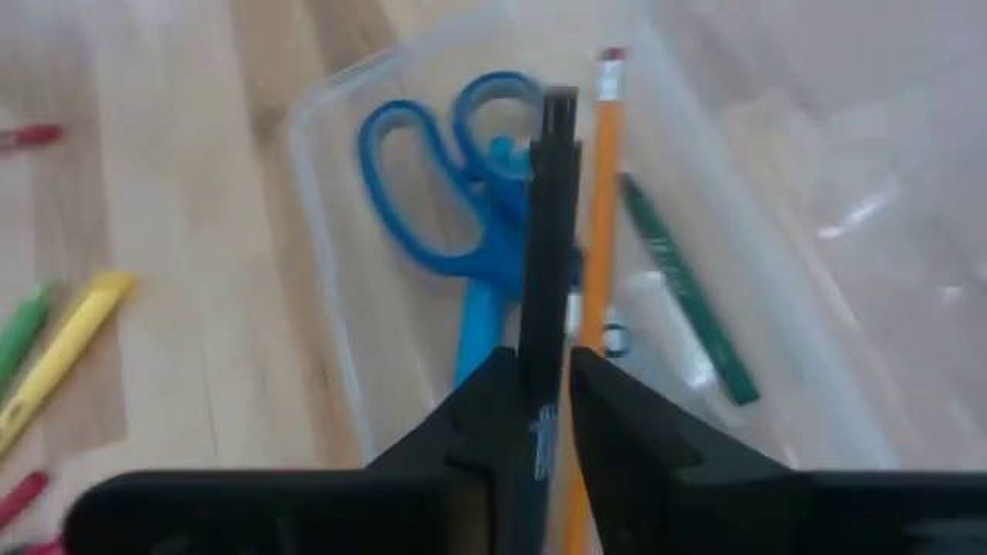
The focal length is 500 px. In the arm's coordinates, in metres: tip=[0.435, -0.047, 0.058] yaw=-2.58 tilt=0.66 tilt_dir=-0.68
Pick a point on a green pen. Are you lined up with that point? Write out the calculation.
Green pen: pixel (691, 312)
Where the gripper would land if it went straight down: (544, 368)
Offset right in the picture ≈ 0.040 m
Offset up in the picture ≈ 0.024 m
Picture right, in the arm's axes = (cos(yaw), sin(yaw)) = (cos(-2.58), sin(-2.58)) = (-0.846, -0.533)
Picture up, in the arm's axes = (-sin(yaw), cos(yaw)) = (0.533, -0.846)
Move = offset right · picture right + offset up · picture up = 0.040 · (-0.846, -0.533) + 0.024 · (0.533, -0.846) = (-0.021, -0.042) m
Target = tip + move = (0.435, -0.047) + (-0.021, -0.042) = (0.414, -0.089) m
Length of the move = √((-0.021)² + (-0.042)²) = 0.047 m
Lined up (within 0.02 m)? 0.047 ≥ 0.02, so no
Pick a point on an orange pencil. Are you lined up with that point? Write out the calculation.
Orange pencil: pixel (602, 202)
Where the gripper would land if it went straight down: (544, 368)
Offset right in the picture ≈ 0.013 m
Offset up in the picture ≈ 0.060 m
Picture right, in the arm's axes = (cos(yaw), sin(yaw)) = (cos(-2.58), sin(-2.58)) = (-0.846, -0.533)
Picture up, in the arm's axes = (-sin(yaw), cos(yaw)) = (0.533, -0.846)
Move = offset right · picture right + offset up · picture up = 0.013 · (-0.846, -0.533) + 0.060 · (0.533, -0.846) = (0.021, -0.058) m
Target = tip + move = (0.435, -0.047) + (0.021, -0.058) = (0.456, -0.105) m
Length of the move = √(0.021² + (-0.058)²) = 0.062 m
Lined up (within 0.02 m)? 0.062 ≥ 0.02, so no
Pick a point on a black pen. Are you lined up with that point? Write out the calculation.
Black pen: pixel (543, 232)
Where the gripper would land if it went straight down: (544, 368)
Offset right in the picture ≈ 0.004 m
Offset up in the picture ≈ 0.025 m
Picture right, in the arm's axes = (cos(yaw), sin(yaw)) = (cos(-2.58), sin(-2.58)) = (-0.846, -0.533)
Picture up, in the arm's axes = (-sin(yaw), cos(yaw)) = (0.533, -0.846)
Move = offset right · picture right + offset up · picture up = 0.004 · (-0.846, -0.533) + 0.025 · (0.533, -0.846) = (0.010, -0.023) m
Target = tip + move = (0.435, -0.047) + (0.010, -0.023) = (0.445, -0.070) m
Length of the move = √(0.010² + (-0.023)²) = 0.025 m
Lined up (within 0.02 m)? 0.025 ≥ 0.02, so no
